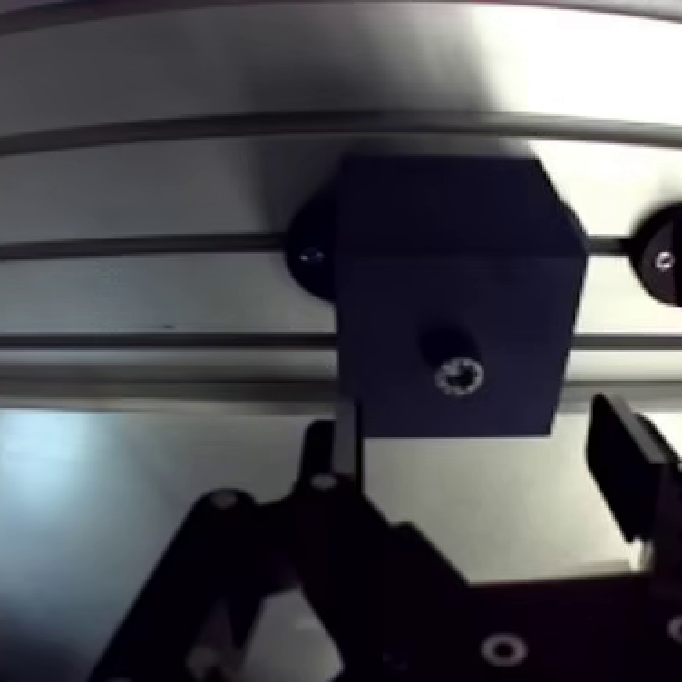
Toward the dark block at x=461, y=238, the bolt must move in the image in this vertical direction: up.
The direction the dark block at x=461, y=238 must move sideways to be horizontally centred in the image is left.
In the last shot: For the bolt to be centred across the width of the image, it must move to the left.
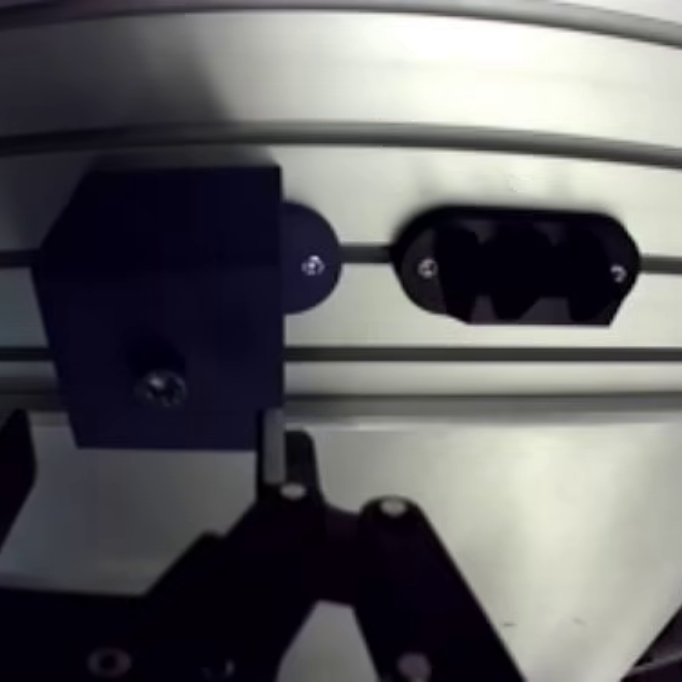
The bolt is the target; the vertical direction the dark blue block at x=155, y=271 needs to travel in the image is down.
